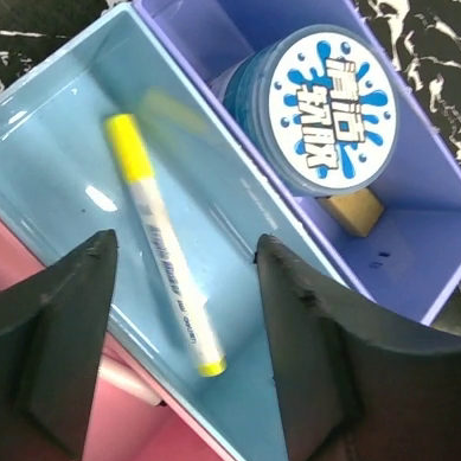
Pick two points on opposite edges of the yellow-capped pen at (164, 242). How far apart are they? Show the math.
Real size ≈ 13.0 cm
Endpoints: (117, 115), (214, 374)
Size in pixels = √((214 − 117)² + (374 − 115)²) = 277 px
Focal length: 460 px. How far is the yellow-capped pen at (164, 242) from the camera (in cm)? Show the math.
Depth = focal length × real size ÷ size in pixels = 460 × 13.0 ÷ 277 = 21.6 cm
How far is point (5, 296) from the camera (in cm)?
9.1
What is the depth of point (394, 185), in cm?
23.8
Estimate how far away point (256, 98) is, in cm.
16.4
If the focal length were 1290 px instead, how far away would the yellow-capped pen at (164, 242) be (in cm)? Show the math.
Depth = focal length × real size ÷ size in pixels = 1290 × 13.0 ÷ 277 = 60.5 cm
